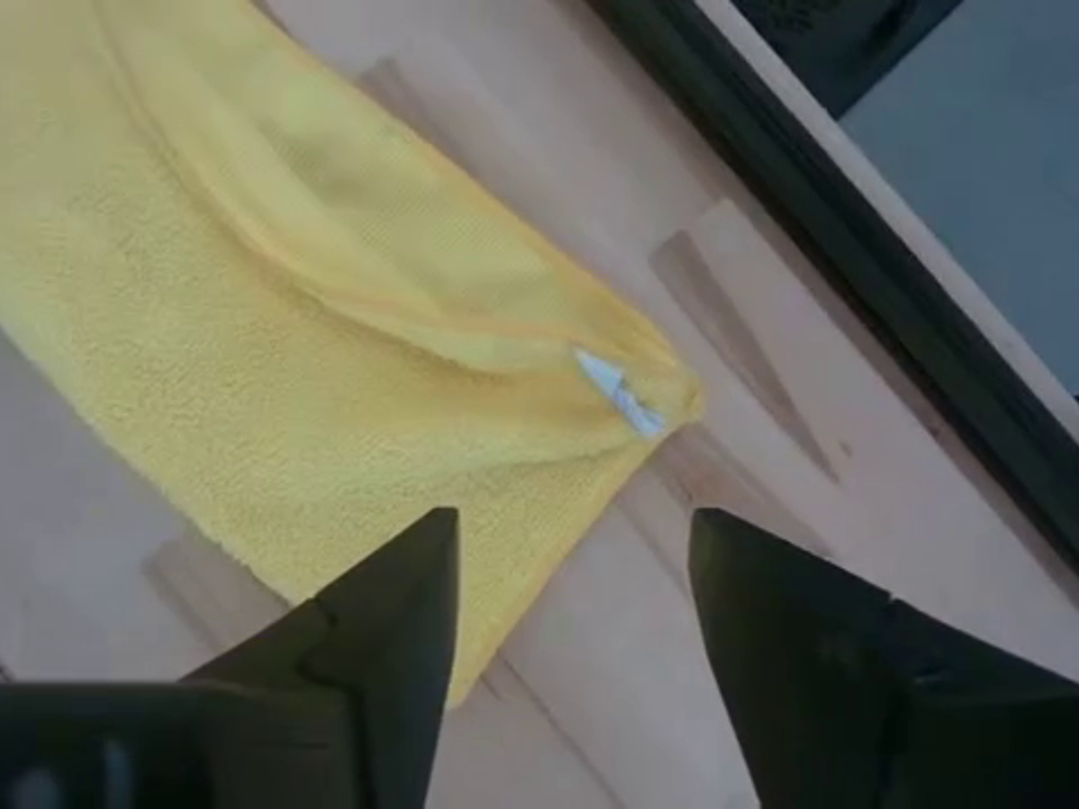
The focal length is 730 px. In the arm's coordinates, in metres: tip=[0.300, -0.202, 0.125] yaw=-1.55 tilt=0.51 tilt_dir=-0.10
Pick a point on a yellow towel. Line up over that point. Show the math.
Yellow towel: pixel (331, 347)
Going straight down, the gripper lands at: (509, 523)
Gap right in the picture ≈ -0.061 m
Gap up in the picture ≈ 0.059 m
Picture right, in the arm's axes = (cos(yaw), sin(yaw)) = (cos(-1.55), sin(-1.55)) = (0.021, -1.000)
Picture up, in the arm's axes = (-sin(yaw), cos(yaw)) = (1.000, 0.021)
Move = gap right × picture right + gap up × picture up = -0.061 × (0.021, -1.000) + 0.059 × (1.000, 0.021) = (0.058, 0.062) m
Goal = tip + move = (0.300, -0.202) + (0.058, 0.062) = (0.358, -0.140) m
Length of the move = √(0.058² + 0.062²) = 0.085 m
Lined up already (within 0.02 m)? 0.085 ≥ 0.02, so no
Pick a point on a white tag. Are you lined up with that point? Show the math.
White tag: pixel (605, 374)
Going straight down, the gripper lands at: (509, 523)
Gap right in the picture ≈ 0.034 m
Gap up in the picture ≈ 0.051 m
Picture right, in the arm's axes = (cos(yaw), sin(yaw)) = (cos(-1.55), sin(-1.55)) = (0.021, -1.000)
Picture up, in the arm's axes = (-sin(yaw), cos(yaw)) = (1.000, 0.021)
Move = gap right × picture right + gap up × picture up = 0.034 × (0.021, -1.000) + 0.051 × (1.000, 0.021) = (0.052, -0.033) m
Goal = tip + move = (0.300, -0.202) + (0.052, -0.033) = (0.352, -0.235) m
Length of the move = √(0.052² + (-0.033)²) = 0.062 m
Lined up (within 0.02 m)? 0.062 ≥ 0.02, so no
